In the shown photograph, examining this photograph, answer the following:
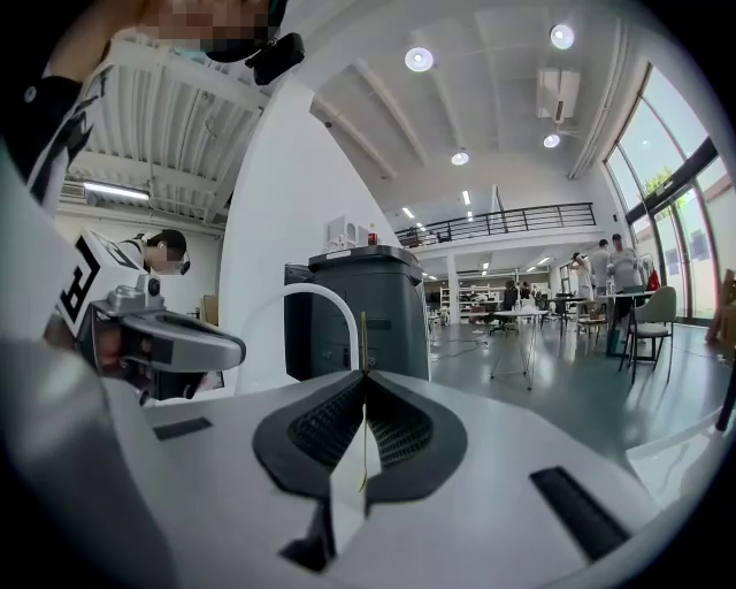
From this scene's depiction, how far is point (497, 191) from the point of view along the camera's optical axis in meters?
4.22

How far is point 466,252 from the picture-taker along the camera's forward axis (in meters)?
4.88

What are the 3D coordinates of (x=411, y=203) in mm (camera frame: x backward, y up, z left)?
(-5612, 2968, -1521)

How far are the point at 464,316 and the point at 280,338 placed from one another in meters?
5.50

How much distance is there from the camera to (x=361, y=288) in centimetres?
74.5

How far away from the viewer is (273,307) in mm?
687

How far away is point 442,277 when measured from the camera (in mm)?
5803

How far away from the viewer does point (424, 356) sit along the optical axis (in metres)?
0.83

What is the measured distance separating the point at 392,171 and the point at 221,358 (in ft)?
22.12

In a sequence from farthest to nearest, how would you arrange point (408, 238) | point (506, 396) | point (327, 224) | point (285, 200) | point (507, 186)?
point (408, 238) → point (507, 186) → point (327, 224) → point (506, 396) → point (285, 200)

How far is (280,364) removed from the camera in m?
0.69

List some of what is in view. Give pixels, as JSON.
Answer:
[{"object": "spoon", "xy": [365, 341]}]

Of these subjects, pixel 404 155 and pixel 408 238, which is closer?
pixel 404 155

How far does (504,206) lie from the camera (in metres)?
4.24

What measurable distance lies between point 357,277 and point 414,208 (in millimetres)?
6080

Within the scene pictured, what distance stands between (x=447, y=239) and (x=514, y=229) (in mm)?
2144

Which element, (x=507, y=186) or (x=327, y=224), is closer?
(x=327, y=224)

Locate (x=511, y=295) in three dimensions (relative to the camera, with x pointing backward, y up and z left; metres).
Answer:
(-3.000, -0.148, -2.982)
